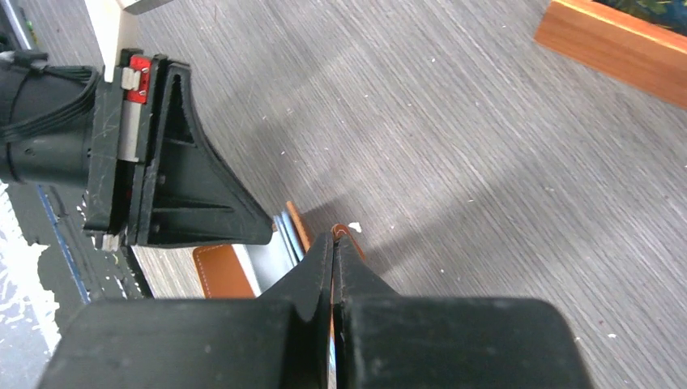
The distance between the camera and the spot at pixel 112,309 comes out to 3.3 cm.
In camera coordinates, the spot at pixel 407,148 has a depth of 24.9 cm.
The estimated depth of the spot at pixel 650,173 from the camera is 20.5 cm.
From where the picture was taken, the spot at pixel 292,23 is about 28.2 cm away.
A string stretched from the spot at pixel 407,148 to the spot at pixel 239,162 would measure 13.8 cm.
As for the spot at pixel 112,68 and the spot at pixel 239,162, the farther away is the spot at pixel 239,162.
A string stretched from the spot at pixel 481,267 to the spot at pixel 112,68 would measure 23.3 cm.
